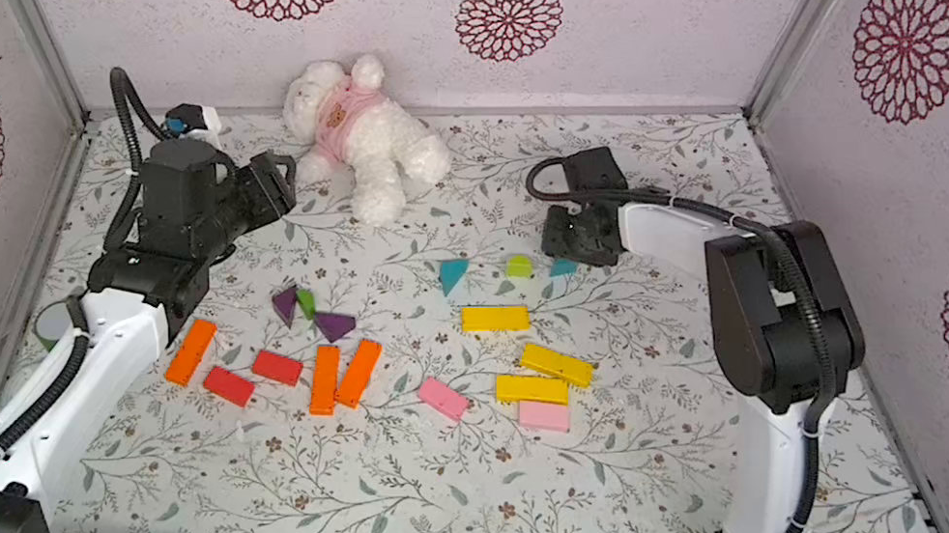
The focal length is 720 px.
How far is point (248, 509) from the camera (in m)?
0.83
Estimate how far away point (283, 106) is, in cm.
118.1
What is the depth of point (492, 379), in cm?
93.9
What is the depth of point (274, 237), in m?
1.07
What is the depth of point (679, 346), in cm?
96.2
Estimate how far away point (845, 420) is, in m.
0.90
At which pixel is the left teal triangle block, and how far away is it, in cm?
(452, 269), 103.4 cm
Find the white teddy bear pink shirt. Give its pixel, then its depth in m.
(345, 120), 1.112 m
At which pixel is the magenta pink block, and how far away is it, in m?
(436, 394), 0.913 m
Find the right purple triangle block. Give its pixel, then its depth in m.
(332, 325), 0.968 m
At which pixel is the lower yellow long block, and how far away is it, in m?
(507, 387), 0.921 m
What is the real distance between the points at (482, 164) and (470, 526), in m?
0.55
